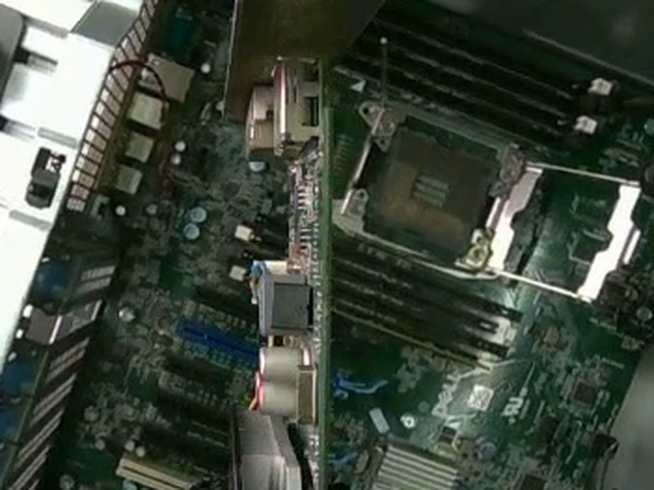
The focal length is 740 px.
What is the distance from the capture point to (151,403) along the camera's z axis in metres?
0.388

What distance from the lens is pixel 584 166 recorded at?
0.419 meters

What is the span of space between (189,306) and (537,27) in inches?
9.18

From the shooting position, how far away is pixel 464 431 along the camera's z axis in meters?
0.414

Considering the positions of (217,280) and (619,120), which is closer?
(217,280)

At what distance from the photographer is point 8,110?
40.2cm

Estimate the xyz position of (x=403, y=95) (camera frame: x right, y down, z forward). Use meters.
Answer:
(0.040, -0.079, 0.410)

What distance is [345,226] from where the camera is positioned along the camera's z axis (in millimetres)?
405

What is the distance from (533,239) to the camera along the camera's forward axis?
1.369ft

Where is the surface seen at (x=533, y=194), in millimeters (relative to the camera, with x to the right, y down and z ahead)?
(107, -26, 407)

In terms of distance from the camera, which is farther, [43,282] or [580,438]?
[580,438]

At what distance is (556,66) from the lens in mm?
418

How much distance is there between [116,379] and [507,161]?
243mm

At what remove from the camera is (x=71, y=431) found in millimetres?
387

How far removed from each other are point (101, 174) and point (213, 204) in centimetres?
6.7

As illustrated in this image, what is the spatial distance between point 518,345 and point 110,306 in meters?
0.226

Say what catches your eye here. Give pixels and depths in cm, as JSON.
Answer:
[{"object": "CPU socket", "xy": [444, 185], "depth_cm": 41.1}, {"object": "motherboard", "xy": [528, 382], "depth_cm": 41.8}]

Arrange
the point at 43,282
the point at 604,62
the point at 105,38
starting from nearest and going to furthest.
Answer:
the point at 105,38 → the point at 43,282 → the point at 604,62
